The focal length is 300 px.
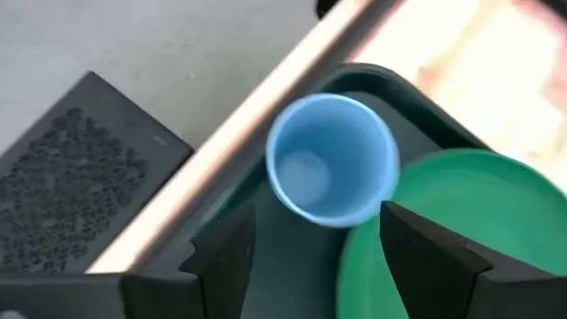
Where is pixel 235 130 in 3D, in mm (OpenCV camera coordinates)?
(-45, -27, 278)

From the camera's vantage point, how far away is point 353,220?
17.7 cm

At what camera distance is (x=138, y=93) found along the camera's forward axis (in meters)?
1.19

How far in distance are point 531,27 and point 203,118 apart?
1.05 m

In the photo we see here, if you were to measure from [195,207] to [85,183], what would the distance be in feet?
1.28

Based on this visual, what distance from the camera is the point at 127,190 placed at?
0.53m

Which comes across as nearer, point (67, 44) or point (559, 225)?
point (559, 225)

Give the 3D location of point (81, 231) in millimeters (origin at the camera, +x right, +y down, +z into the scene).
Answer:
(-348, 124, 510)

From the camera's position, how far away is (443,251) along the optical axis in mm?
67

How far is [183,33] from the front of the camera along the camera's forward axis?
4.122 feet

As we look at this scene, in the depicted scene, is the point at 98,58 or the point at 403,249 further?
the point at 98,58

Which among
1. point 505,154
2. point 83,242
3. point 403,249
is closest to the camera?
point 403,249

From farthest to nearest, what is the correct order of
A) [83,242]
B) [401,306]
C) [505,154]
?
1. [83,242]
2. [505,154]
3. [401,306]

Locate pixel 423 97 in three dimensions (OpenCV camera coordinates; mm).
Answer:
(137, -61, 287)

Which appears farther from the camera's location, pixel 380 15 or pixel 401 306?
pixel 380 15

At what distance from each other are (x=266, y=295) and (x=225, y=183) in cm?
10.9

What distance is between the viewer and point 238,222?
0.280ft

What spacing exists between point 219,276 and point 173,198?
21.0 cm

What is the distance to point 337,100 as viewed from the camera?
189 mm

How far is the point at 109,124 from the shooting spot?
0.56 meters

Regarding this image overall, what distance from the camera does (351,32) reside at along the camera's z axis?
1.003ft

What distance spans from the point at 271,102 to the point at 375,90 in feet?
0.35

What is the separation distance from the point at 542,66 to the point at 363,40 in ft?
0.72
